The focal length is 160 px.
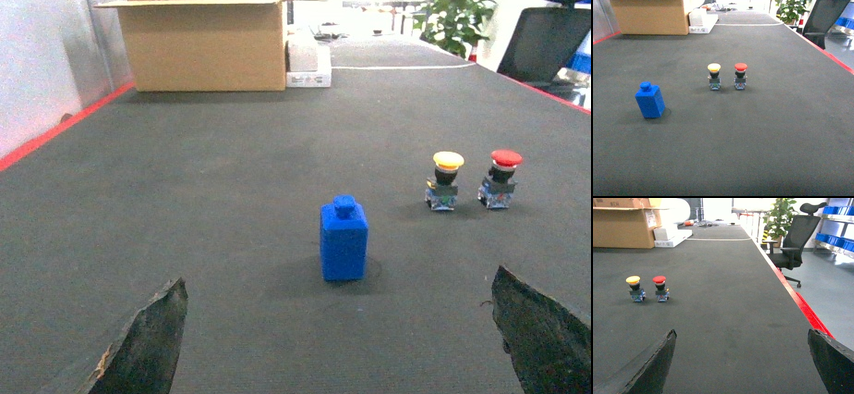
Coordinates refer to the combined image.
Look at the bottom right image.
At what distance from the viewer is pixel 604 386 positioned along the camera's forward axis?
6.0 cm

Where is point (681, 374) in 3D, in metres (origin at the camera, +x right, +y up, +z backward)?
(-0.087, -0.145, -0.317)

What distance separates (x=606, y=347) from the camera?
0.367m

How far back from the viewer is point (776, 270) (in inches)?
32.50

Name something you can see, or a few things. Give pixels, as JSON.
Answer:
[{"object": "office chair", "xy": [795, 241]}]

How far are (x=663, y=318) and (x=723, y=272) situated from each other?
39.8 cm

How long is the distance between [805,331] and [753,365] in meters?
0.183

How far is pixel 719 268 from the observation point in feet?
2.710

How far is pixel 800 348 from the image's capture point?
0.374 metres

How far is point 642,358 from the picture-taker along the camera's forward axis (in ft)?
0.241

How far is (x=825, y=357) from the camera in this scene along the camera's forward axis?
0.083 meters

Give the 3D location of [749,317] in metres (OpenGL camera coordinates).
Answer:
(0.067, -0.050, -0.474)

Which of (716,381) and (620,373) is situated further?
(716,381)

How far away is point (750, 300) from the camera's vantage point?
560 millimetres

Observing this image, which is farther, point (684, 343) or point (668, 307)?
point (668, 307)

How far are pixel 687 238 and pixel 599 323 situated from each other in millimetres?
1201

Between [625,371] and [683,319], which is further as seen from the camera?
[683,319]

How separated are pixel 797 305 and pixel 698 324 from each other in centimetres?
32.4
